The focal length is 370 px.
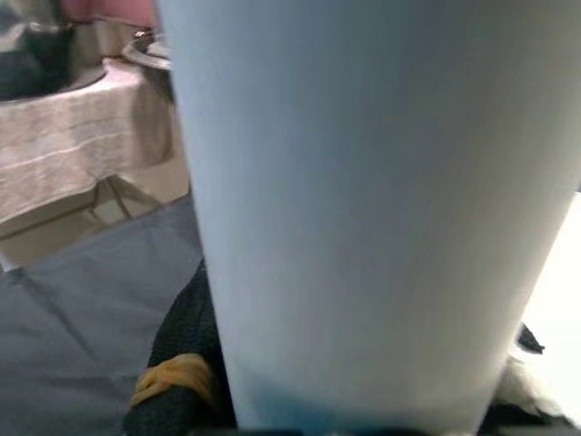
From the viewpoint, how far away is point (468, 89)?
3.8 cm

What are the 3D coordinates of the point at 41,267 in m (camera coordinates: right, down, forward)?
(-0.208, 0.041, 0.310)

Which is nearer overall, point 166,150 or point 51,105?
point 51,105

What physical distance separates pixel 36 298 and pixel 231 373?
281mm

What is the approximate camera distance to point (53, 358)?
24.0 cm

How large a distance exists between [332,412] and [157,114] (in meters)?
0.730

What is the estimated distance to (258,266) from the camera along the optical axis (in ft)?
0.175

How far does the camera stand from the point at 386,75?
0.123 ft

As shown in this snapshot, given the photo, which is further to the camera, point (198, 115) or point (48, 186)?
point (48, 186)

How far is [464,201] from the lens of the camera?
4.3 centimetres

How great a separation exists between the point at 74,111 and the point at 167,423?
0.660m

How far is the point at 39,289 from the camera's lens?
11.37 inches

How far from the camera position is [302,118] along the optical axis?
0.041m

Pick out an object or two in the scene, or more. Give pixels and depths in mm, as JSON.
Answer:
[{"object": "leg", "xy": [364, 209], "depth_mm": 44}]

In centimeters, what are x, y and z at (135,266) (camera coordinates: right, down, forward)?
(-13.5, 4.2, 32.3)

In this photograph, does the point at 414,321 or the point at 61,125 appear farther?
the point at 61,125

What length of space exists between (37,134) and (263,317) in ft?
2.162

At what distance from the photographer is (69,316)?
27.1cm
